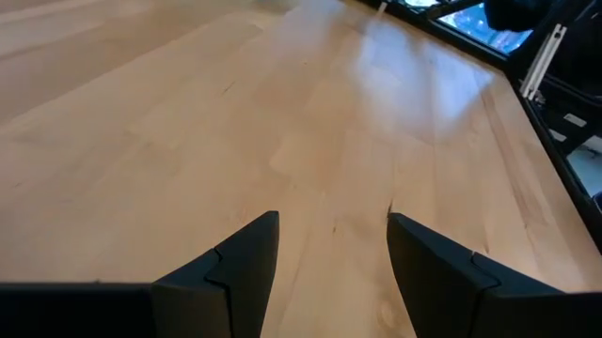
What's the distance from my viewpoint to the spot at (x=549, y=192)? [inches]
Close to 13.5 in.
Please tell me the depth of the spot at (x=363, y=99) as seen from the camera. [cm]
Roughly 33.8 cm.
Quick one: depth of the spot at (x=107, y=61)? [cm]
I'd say 23.8 cm.
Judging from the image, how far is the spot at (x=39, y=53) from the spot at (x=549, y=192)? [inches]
Just about 19.7 in.
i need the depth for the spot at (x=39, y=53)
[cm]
I'd say 21.9 cm.
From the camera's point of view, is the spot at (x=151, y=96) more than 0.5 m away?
No.
